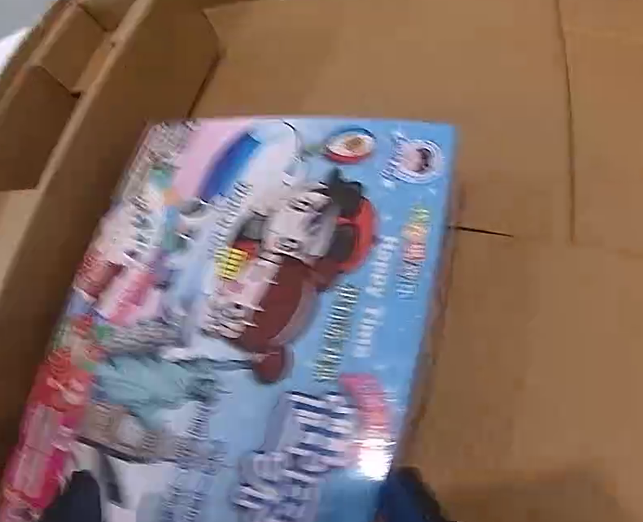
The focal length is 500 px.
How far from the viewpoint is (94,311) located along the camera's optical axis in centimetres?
16.2

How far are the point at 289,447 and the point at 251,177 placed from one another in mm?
90

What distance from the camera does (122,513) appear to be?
0.407 feet

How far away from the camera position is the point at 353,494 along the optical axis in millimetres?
111

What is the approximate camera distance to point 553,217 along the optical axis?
17.0 centimetres

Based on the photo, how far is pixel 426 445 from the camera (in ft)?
0.483

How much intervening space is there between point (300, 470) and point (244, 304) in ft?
0.168

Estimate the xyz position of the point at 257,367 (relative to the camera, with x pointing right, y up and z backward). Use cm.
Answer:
(-1.7, -2.9, -13.4)

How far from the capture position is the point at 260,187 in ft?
0.535

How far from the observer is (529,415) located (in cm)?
14.2

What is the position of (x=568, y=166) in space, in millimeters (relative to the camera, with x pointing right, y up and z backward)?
(98, 40, -179)

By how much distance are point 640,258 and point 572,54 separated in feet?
0.361

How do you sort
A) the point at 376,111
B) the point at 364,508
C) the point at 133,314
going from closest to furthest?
1. the point at 364,508
2. the point at 133,314
3. the point at 376,111

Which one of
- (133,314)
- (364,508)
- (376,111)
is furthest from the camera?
(376,111)

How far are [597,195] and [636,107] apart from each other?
0.058 metres

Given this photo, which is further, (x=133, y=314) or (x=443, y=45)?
(x=443, y=45)

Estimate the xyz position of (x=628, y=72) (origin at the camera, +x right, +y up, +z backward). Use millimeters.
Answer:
(147, 94, -192)

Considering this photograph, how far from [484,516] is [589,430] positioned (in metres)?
0.043

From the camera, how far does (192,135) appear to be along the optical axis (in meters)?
0.186

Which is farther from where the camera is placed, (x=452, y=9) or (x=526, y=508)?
(x=452, y=9)

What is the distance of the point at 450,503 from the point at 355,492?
0.045 m

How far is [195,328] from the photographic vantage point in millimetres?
146

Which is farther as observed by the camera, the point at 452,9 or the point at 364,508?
the point at 452,9
